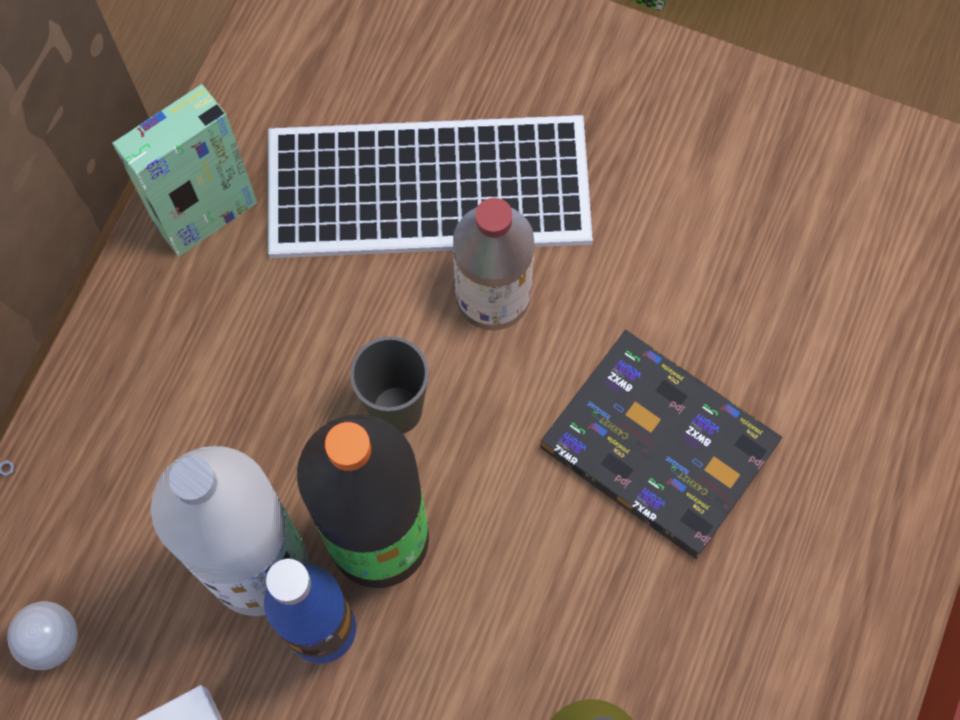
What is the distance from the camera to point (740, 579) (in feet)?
4.260

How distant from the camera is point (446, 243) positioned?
1386 millimetres

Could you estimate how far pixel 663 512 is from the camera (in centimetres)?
129.3

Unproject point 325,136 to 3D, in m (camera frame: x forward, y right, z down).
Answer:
(1.419, -0.147, -0.212)

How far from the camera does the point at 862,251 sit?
1.397m

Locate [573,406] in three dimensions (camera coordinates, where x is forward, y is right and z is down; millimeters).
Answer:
(1324, 83, 41)

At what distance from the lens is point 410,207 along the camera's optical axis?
1.395 meters

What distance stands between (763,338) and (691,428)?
121 mm

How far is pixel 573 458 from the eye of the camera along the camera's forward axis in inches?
51.53

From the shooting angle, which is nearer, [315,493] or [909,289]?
[315,493]

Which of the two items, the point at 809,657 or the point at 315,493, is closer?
the point at 315,493

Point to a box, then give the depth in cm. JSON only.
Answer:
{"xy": [660, 443], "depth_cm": 131.3}

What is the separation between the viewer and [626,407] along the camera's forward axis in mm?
1323

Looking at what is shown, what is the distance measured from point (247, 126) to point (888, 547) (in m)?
0.713

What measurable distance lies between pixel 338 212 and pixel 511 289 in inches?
8.24

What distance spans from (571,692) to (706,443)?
24.6cm

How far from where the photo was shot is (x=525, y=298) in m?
1.339
